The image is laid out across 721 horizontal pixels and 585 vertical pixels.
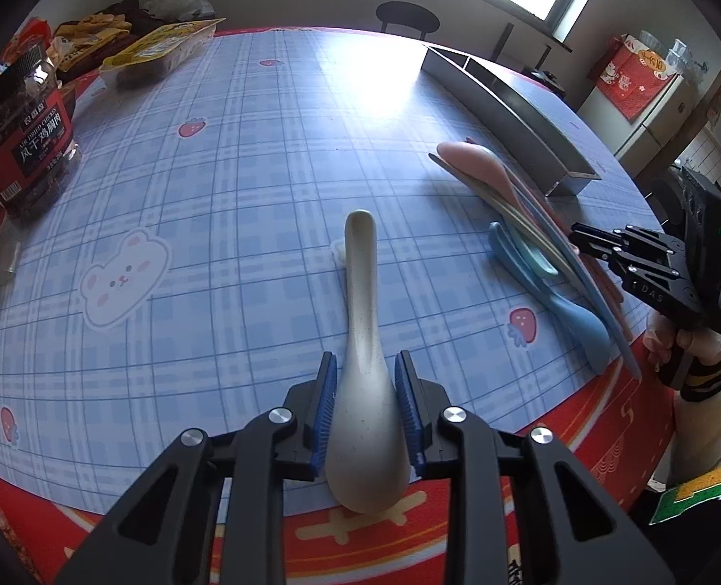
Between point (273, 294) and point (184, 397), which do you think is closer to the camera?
point (184, 397)

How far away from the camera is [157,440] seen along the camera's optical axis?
0.097 meters

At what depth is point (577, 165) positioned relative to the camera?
0.816 ft

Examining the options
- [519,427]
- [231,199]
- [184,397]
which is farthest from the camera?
[231,199]

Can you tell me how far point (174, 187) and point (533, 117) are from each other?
0.403 metres

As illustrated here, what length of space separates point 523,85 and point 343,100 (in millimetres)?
519

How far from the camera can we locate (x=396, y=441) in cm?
9.5

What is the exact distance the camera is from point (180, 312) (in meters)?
0.126

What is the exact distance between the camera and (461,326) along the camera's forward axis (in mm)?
155

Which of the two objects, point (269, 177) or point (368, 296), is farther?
point (269, 177)

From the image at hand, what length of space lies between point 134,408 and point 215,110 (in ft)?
0.783

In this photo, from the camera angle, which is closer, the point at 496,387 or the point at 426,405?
the point at 426,405

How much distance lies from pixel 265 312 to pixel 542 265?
17.8 cm

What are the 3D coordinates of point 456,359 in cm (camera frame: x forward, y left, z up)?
(14.6, -5.1, -3.5)

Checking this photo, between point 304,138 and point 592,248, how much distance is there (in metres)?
0.256

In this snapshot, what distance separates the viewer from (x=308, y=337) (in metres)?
0.135

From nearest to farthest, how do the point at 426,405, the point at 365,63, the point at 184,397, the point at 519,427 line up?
the point at 426,405, the point at 184,397, the point at 519,427, the point at 365,63

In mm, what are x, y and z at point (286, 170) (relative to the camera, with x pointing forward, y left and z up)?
(178, 50, 82)

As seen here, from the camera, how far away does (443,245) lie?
177 millimetres

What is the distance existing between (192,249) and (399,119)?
0.211m

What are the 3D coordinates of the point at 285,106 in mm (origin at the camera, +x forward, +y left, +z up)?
(214, 67, 165)

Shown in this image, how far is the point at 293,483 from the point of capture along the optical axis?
0.104 m

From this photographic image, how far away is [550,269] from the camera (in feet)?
0.557
